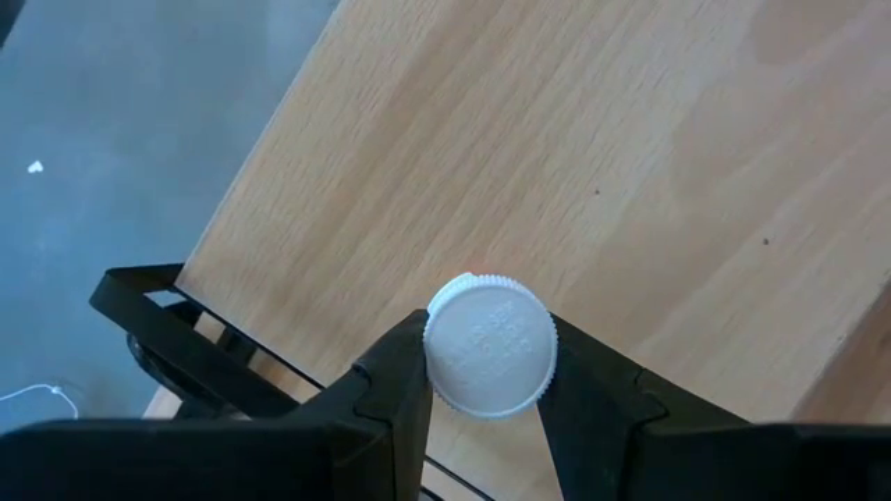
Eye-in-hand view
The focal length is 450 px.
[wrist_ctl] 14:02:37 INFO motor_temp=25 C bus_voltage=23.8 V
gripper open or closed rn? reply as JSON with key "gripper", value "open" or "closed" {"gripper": "closed"}
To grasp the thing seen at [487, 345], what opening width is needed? Around 2.6 centimetres
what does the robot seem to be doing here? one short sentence It seems to be picking up or placing a round white-topped item at a wooden table.
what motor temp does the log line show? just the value 25 C
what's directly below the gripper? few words a light wood tabletop
